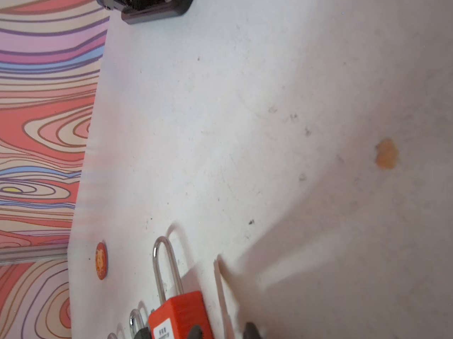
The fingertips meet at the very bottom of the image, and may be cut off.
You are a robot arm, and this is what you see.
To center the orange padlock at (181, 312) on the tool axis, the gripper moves 1.9 centimetres to the left and 2.1 centimetres down.
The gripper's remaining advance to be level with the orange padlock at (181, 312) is 2.8 centimetres.
